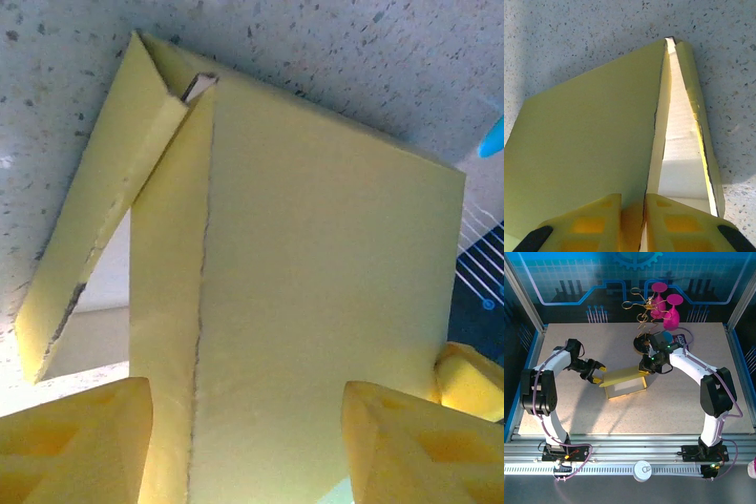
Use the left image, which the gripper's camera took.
> The point at column 121, row 262 vs the point at column 21, row 52: how much deeper into the scene is the first, in inches? Roughly is fine.
3in
> Tell me how far into the scene the lid panel at column 325, row 295 sits, measured from the camera. Report lengths in inches. Roughly is fine.
5in
> which is nearer, the point at column 90, row 383 or the point at column 190, row 398
the point at column 190, row 398
> Estimate depth: the point at column 239, row 308. Report lengths in inches. Roughly is fine.
4in
> Does the point at column 230, row 88 sit beyond the 2in mark from the camera? (yes/no)
yes
> How far off is the point at column 206, row 313 from whoever took this picture, in inches? Roughly is fine.
4in
